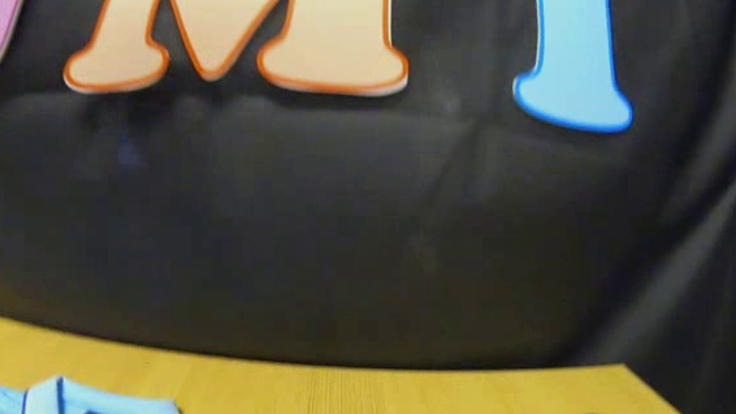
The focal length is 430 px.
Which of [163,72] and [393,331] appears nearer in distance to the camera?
[163,72]

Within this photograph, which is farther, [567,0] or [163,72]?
[567,0]

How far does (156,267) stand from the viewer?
399 millimetres

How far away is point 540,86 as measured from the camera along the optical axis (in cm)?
41.3

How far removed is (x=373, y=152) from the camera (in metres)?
0.400

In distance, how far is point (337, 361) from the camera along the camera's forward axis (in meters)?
0.448

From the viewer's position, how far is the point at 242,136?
0.380m

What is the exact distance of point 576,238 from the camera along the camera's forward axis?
45.1 cm

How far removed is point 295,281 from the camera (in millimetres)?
419

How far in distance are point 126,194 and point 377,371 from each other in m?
0.349

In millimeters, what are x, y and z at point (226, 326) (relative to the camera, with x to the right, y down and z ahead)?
(-158, 145, 423)

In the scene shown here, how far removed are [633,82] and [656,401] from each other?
0.454m

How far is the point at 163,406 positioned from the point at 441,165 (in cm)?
37.6

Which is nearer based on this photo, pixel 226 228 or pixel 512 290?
pixel 226 228

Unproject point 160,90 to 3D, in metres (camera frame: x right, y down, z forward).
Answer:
(-0.201, -0.135, 0.358)

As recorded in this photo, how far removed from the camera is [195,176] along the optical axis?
38.2cm

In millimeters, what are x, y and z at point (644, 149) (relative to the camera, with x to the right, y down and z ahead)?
(351, -96, 445)

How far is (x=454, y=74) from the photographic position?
0.400 metres

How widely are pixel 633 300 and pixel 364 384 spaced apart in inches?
16.03

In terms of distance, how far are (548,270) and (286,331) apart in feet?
1.028

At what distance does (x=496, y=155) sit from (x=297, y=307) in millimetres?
278
